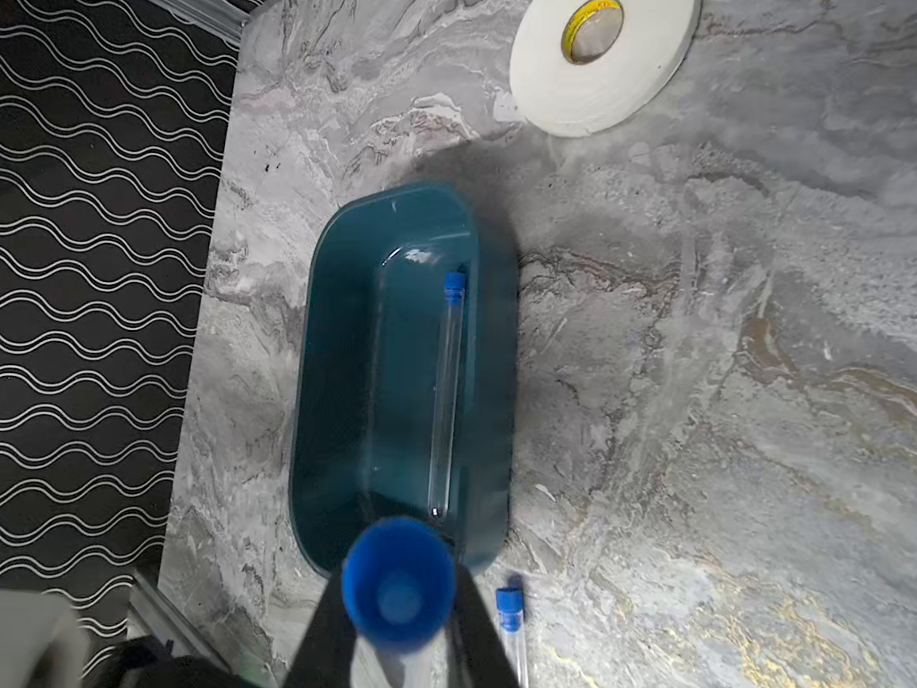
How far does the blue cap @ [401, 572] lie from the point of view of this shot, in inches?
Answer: Around 3.0 inches.
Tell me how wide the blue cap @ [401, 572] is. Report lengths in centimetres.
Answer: I'd put it at 1.6 centimetres.
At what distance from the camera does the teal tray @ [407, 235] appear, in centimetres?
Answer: Maybe 41.6 centimetres.
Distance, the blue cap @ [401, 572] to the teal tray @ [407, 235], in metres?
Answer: Estimated: 0.349 metres.
